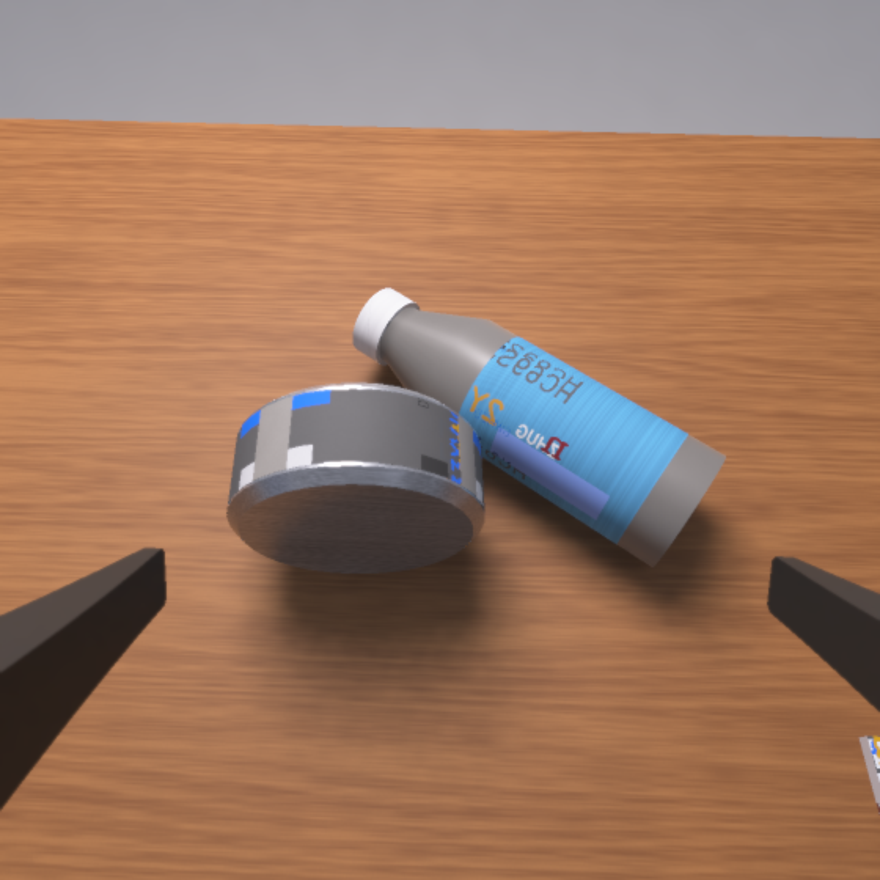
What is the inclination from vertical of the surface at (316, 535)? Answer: 0 degrees
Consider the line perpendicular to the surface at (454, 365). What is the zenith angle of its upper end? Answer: 28 degrees
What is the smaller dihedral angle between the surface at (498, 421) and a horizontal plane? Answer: 51 degrees
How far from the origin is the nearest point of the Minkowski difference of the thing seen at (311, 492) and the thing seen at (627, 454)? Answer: 1.1 cm
